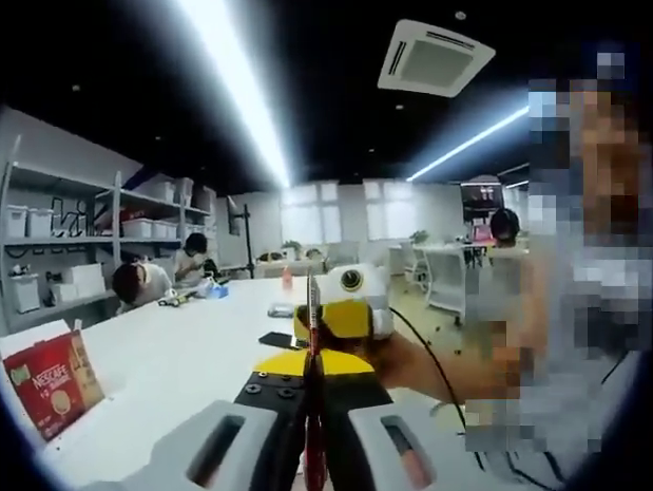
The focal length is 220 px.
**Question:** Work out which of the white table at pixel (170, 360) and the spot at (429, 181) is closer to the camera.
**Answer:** the white table at pixel (170, 360)

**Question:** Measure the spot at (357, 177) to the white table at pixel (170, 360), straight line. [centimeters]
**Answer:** about 542.2 centimeters

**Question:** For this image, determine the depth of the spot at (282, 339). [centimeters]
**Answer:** about 64.0 centimeters

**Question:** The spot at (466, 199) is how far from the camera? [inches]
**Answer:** about 90.3 inches

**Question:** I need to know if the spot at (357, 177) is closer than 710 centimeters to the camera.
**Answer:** yes

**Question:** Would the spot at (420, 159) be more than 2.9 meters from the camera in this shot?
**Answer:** yes

